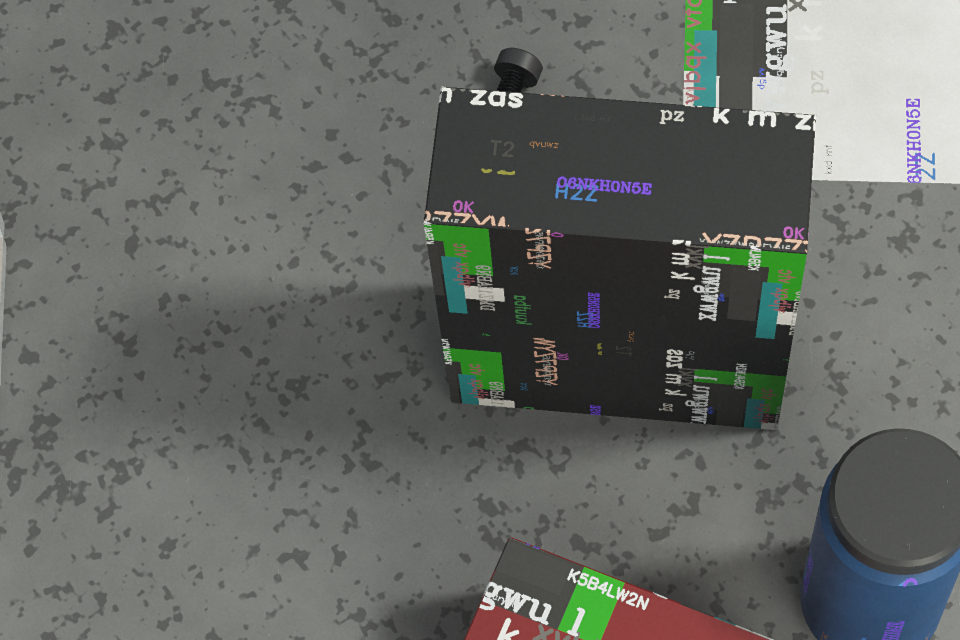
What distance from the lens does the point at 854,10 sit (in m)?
1.322

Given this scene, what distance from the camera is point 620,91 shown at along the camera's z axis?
4.300ft

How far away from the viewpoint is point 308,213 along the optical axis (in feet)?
4.241

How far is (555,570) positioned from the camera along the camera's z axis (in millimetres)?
1138

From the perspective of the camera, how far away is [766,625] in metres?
1.202

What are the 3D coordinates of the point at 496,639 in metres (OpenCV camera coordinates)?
(0.007, 0.136, 1.128)

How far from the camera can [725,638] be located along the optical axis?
1123 millimetres

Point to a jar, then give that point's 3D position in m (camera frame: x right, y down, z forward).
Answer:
[885, 540], at (0.163, 0.088, 1.061)

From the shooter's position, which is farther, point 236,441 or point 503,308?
point 236,441

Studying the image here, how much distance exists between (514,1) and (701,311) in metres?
0.278

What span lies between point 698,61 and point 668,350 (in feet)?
0.692

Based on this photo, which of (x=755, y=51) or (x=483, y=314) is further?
(x=755, y=51)

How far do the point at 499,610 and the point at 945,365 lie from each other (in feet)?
0.856

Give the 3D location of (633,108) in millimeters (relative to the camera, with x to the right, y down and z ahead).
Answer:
(63, -86, 1078)

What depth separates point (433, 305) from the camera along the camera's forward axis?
1271 millimetres

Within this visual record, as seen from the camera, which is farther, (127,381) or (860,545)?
(127,381)

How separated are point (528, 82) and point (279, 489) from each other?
23.9cm

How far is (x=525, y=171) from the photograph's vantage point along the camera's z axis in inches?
42.11
